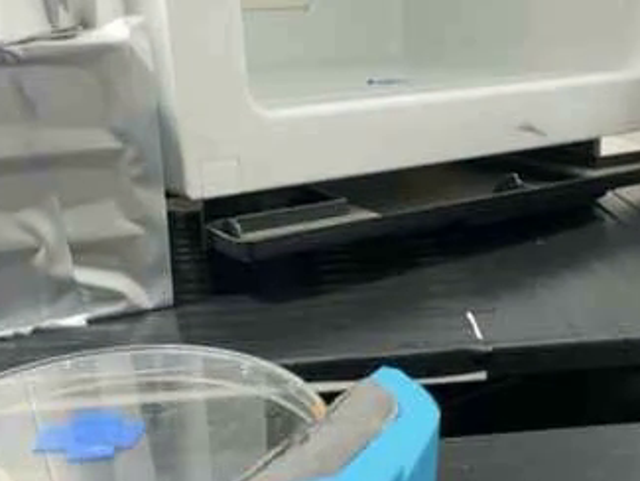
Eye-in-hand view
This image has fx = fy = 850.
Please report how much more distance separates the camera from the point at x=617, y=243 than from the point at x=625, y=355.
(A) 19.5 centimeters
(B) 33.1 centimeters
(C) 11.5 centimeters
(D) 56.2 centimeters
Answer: (C) 11.5 centimeters
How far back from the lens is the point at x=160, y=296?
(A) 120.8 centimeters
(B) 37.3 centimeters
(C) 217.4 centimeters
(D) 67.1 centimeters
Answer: (B) 37.3 centimeters
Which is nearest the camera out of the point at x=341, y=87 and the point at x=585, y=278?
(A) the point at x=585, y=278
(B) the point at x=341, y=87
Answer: (A) the point at x=585, y=278
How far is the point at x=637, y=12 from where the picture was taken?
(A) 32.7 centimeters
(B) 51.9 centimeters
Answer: (B) 51.9 centimeters
